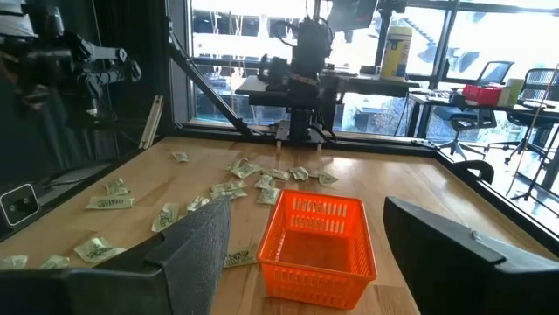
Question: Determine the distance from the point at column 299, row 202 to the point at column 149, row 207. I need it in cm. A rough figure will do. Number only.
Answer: 23

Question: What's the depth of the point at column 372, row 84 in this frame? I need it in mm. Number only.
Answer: 1045

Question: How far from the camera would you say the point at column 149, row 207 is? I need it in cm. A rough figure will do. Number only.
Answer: 44

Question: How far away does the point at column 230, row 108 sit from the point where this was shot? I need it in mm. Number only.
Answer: 742

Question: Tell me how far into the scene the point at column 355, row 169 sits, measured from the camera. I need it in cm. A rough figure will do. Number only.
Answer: 65

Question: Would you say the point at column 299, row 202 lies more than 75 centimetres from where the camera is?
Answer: No.

